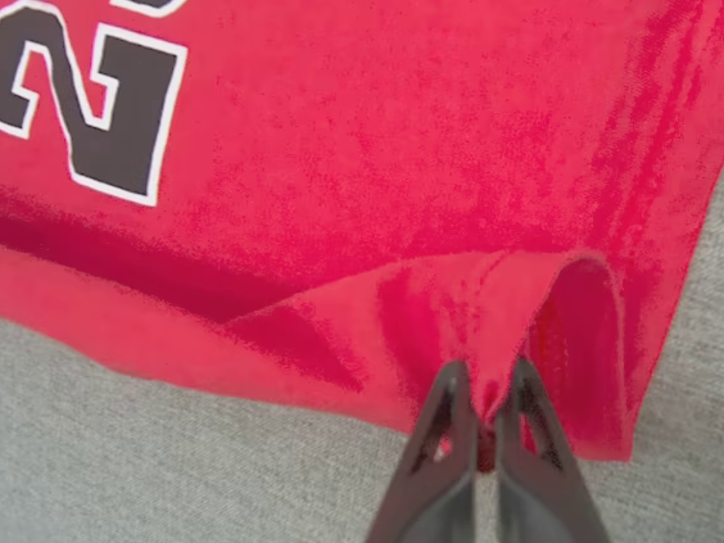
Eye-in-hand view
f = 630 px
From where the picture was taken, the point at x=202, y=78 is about 185 millimetres away.
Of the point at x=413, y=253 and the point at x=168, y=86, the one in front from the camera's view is the point at x=413, y=253.
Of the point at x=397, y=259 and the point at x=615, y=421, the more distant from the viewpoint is the point at x=397, y=259.
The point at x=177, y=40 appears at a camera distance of 189 millimetres.
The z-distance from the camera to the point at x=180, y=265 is 192 millimetres.
